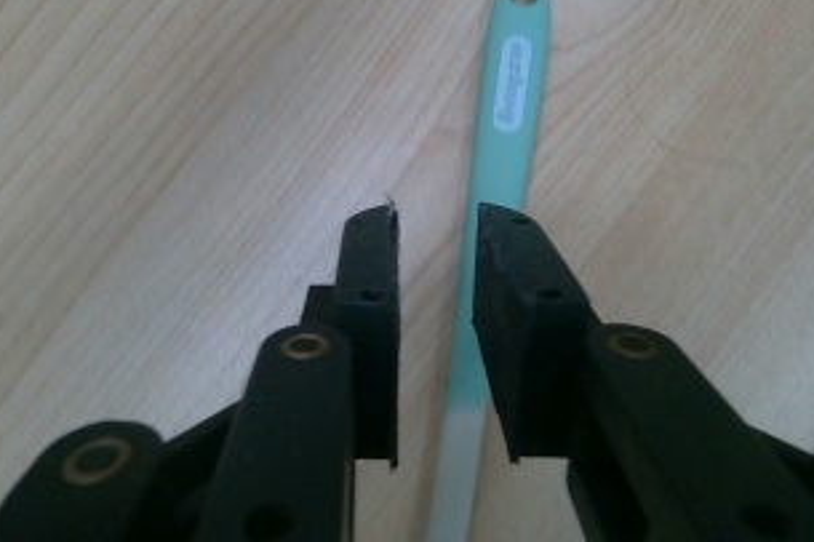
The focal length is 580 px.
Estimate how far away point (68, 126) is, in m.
0.158
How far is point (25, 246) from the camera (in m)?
0.153
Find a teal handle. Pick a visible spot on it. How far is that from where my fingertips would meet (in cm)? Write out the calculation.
Where the fingertips would meet: pixel (426, 260), depth ≈ 11.4 cm
Teal handle: pixel (516, 54), depth ≈ 14.4 cm
Ahead = object depth - fingertip depth = 14.4 - 11.4 = 3.0 cm
Right of the fingertips ≈ 2.5 cm
Down from the fingertips ≈ -4.9 cm
Straight-line distance = sqrt(ahead^2 + right^2 + down^2) = sqrt(3.0^2 + 2.5^2 + (-4.9)^2) = 6.3 cm
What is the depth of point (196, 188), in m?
0.152
